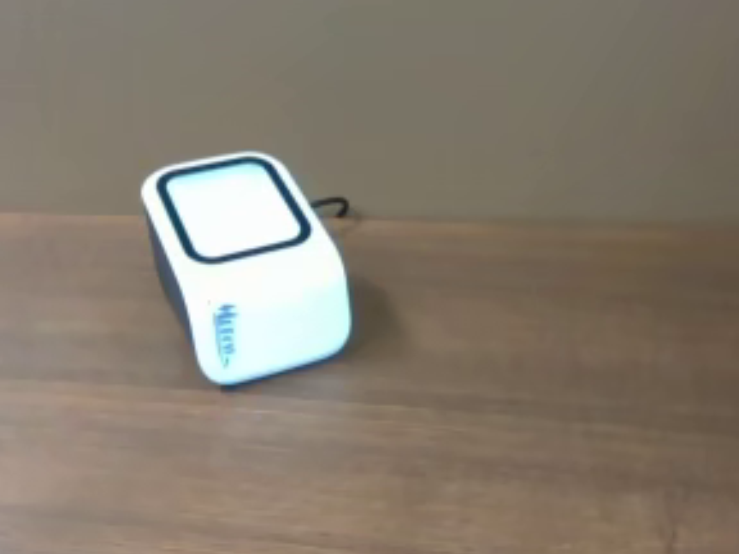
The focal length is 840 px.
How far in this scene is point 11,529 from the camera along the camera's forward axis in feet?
1.167

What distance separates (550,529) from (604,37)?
34.2 cm

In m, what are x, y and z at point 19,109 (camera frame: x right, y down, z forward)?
(-0.273, -0.131, 0.634)

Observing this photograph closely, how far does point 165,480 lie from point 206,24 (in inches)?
13.39

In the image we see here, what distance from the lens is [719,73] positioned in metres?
0.555

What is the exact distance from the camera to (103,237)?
2.063 ft

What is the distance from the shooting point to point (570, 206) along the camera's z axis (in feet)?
2.019

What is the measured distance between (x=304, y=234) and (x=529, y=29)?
222mm

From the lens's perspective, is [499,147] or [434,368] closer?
[434,368]

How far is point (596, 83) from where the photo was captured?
1.865 feet

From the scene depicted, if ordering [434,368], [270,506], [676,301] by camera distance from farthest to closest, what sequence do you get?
[676,301] → [434,368] → [270,506]

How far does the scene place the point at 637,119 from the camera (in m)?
0.577

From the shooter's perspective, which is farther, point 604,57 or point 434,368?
point 604,57

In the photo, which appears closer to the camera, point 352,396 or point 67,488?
point 67,488

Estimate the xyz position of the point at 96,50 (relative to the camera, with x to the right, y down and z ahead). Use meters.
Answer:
(-0.202, -0.168, 0.603)

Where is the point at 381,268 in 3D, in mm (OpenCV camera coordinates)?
(7, -6, 566)

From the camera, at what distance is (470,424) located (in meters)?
0.415

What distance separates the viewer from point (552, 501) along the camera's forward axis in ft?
1.200

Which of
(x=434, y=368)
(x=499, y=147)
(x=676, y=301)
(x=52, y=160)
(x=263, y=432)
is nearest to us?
(x=263, y=432)

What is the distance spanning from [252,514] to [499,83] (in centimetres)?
35.0

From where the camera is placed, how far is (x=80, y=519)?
1.185ft

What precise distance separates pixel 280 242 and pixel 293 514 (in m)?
0.154

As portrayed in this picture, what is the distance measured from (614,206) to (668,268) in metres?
0.078
